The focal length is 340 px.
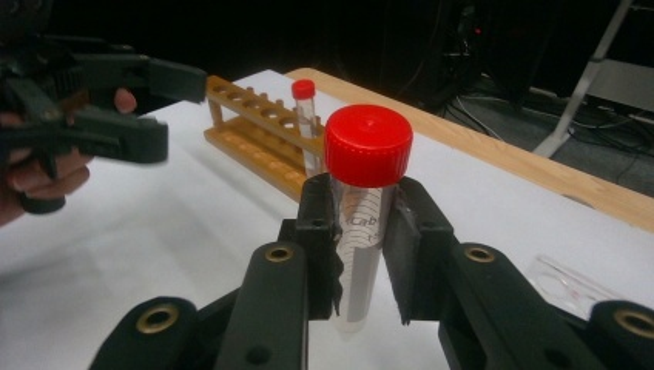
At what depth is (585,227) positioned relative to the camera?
33.9 centimetres

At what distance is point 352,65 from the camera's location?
1.70 metres

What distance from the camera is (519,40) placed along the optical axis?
61.65 inches

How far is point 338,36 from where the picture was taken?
5.379ft

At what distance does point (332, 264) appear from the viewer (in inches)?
2.99

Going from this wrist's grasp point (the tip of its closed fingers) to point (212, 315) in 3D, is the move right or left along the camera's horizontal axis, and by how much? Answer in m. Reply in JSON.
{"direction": "left", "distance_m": 0.030}

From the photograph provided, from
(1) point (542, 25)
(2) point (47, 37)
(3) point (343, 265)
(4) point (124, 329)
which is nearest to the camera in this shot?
(4) point (124, 329)

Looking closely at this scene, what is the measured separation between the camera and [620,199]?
15.64 inches

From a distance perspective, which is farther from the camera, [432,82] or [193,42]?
[432,82]

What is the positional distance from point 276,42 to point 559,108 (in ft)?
5.05

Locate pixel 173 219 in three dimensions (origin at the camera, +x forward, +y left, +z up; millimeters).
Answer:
(353, 162, -37)

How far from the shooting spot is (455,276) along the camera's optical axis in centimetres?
6.6

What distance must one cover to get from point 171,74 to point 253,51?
1.34m

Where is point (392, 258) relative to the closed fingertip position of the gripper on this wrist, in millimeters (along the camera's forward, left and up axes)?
(-25, -8, -13)

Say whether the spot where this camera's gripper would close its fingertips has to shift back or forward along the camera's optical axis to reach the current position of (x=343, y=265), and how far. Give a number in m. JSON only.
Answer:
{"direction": "back", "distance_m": 0.021}

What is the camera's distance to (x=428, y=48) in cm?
144.9

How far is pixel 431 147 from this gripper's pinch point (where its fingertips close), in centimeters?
36.9

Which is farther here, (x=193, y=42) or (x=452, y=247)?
(x=193, y=42)

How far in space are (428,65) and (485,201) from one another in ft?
4.28

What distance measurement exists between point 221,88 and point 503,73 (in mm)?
1727

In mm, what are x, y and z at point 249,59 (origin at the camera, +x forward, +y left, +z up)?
(1463, 339, 547)

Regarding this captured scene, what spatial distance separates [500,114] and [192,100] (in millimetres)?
1852

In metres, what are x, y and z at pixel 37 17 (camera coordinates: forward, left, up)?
(0.193, 0.167, 0.096)

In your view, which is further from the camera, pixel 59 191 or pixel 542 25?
pixel 542 25

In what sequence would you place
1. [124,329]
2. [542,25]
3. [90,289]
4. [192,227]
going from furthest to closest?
[542,25] → [192,227] → [90,289] → [124,329]

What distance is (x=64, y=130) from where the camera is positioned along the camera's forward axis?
0.501ft

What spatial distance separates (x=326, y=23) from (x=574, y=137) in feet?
4.22
